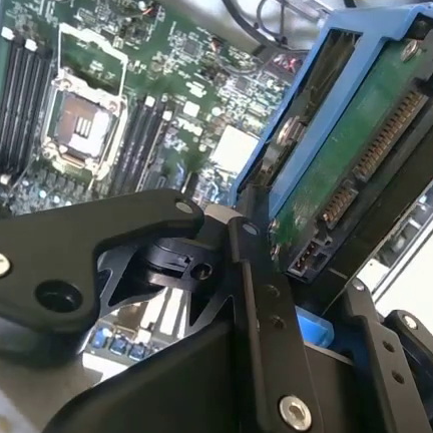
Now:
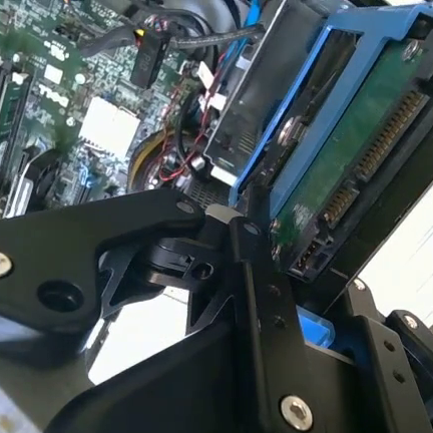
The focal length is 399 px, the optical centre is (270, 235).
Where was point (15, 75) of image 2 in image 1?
[166, 113]
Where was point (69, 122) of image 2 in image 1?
[201, 148]
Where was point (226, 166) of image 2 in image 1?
hidden
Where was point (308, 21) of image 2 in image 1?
out of view
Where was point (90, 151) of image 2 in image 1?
[216, 172]
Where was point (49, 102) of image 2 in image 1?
[185, 133]
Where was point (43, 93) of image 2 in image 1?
[181, 125]
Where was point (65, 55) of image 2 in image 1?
[203, 93]
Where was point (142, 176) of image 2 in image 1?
hidden
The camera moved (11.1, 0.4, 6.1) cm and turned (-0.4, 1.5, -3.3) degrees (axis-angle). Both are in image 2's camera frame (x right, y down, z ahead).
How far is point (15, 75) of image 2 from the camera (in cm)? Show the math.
Same point in image 1: (166, 113)
Lens distortion: small
Corrected for the turn = (166, 113) rotated by (0.4, -1.5, 3.3) degrees = (162, 103)
Parallax in x = 162 − 15 = 147 px
Pixels from centre = 162 − 270 = -108 px
Depth = (focal length × move right − pixels from centre × move ahead) ÷ parallax = (399 × 11.1 − (-108) × 6.1) ÷ 147 = (4428.9 − (-658.8)) ÷ 147 = 5087.7 ÷ 147 = 34.6 cm
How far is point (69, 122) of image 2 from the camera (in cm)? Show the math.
Same point in image 1: (201, 148)
Lens distortion: small
Corrected for the turn = (201, 148) rotated by (0.4, -1.5, 3.3) degrees = (195, 141)
Parallax in x = 195 − 69 = 126 px
Pixels from centre = 195 − 270 = -75 px
Depth = (focal length × move right − pixels from centre × move ahead) ÷ parallax = (399 × 11.1 − (-75) × 6.1) ÷ 126 = (4428.9 − (-457.5)) ÷ 126 = 4886.4 ÷ 126 = 38.8 cm
